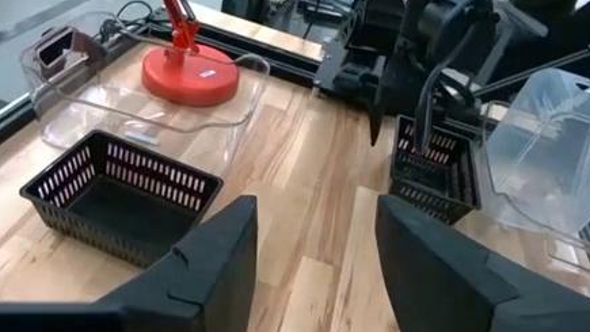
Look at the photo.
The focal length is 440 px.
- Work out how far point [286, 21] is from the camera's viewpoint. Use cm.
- About 267.3 centimetres.
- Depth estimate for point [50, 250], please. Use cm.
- About 41.4 centimetres.
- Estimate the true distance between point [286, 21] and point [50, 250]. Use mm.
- About 2469 millimetres.
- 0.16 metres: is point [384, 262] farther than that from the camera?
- No.
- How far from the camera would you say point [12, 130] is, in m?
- About 0.513 metres.
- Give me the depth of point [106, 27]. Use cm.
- About 69.3 centimetres.
